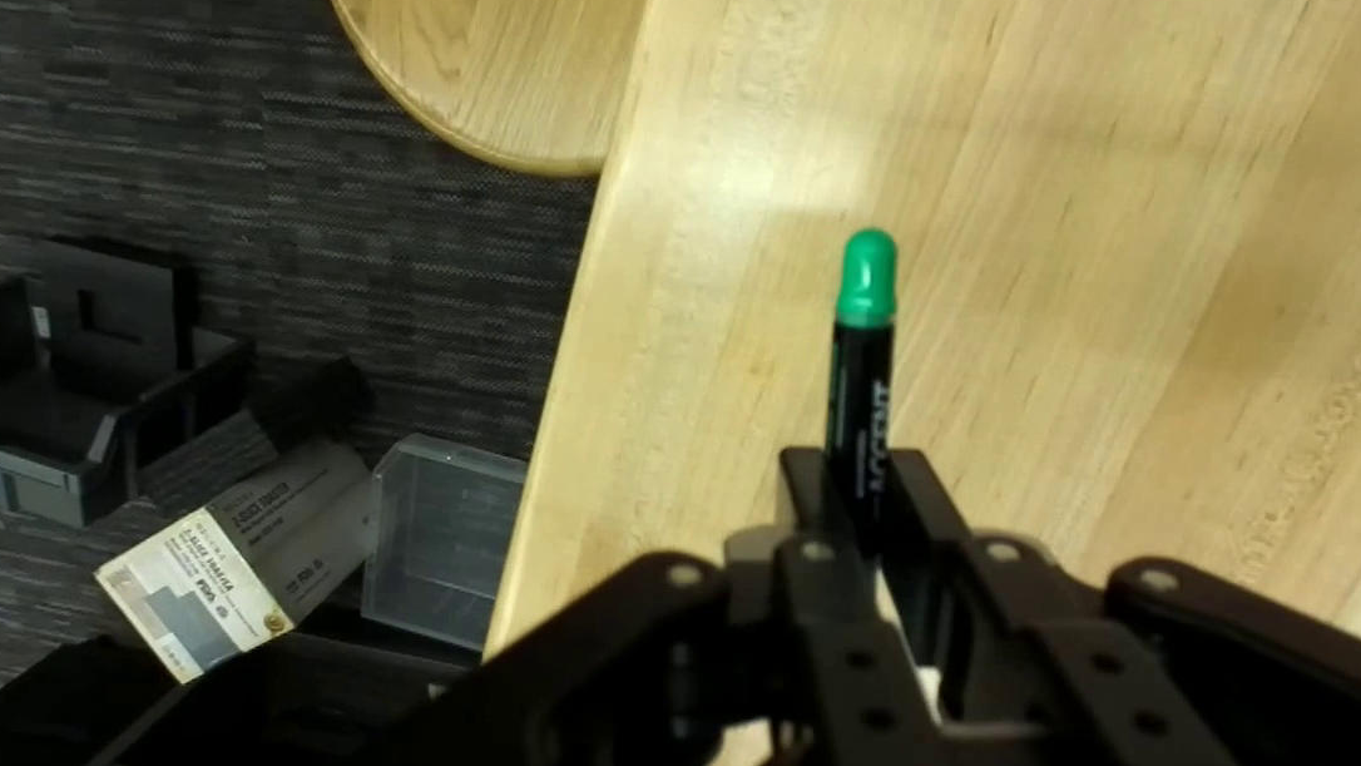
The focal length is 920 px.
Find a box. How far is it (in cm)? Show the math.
Position in the image: (227, 577)
Endpoints: (216, 498), (293, 626)
Size in pixels = sqrt((293 - 216)^2 + (626 - 498)^2) = 149 px
Actual size: about 20.0 cm
Depth = focal length * actual size / size in pixels = 920 * 20.0 / 149 = 123.5 cm
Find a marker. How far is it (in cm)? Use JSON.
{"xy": [862, 322], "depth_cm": 15.5}
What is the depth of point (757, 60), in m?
0.275
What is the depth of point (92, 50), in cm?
138.4
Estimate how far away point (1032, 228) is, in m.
0.270
